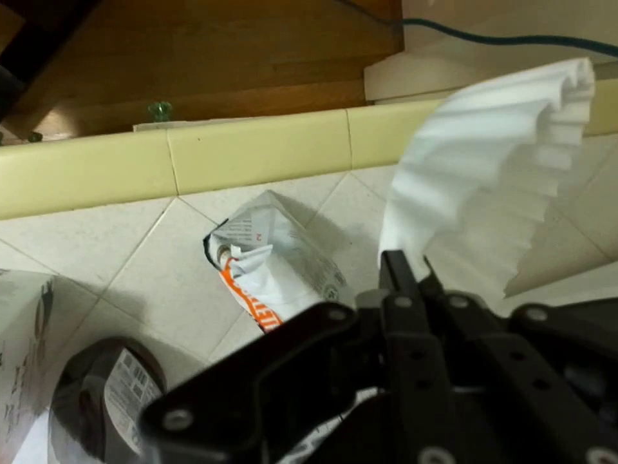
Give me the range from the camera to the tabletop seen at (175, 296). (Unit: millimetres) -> Seen from the camera, the tabletop seen at (175, 296) lies at a depth of 421 mm.
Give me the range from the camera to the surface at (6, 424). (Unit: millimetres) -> From the lens, the surface at (6, 424) is about 321 mm away.
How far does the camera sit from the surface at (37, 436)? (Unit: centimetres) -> Looking through the camera, the surface at (37, 436) is about 41.8 cm away.
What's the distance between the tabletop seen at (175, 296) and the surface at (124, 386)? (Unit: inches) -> Measured in 3D, the distance from the tabletop seen at (175, 296) to the surface at (124, 386) is 3.5 in.
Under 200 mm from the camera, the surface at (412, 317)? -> Yes.
